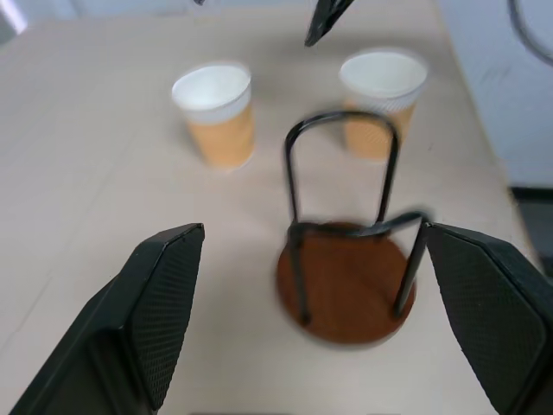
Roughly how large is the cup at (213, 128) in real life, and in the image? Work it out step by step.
Real span ≈ 9.7 cm
Endpoints: (210, 64), (216, 166)
Apparent span = sqrt((216 - 210)^2 + (166 - 64)^2) = 102 px
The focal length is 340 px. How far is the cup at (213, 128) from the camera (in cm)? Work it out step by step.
Depth = focal length * real span / apparent span = 340 * 9.7 / 102 = 32.3 cm
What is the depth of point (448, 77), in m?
0.415
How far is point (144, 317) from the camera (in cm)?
6.3
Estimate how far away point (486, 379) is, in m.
0.072
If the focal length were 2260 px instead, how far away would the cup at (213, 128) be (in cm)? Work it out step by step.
Depth = focal length * real span / apparent span = 2260 * 9.7 / 102 = 214.9 cm
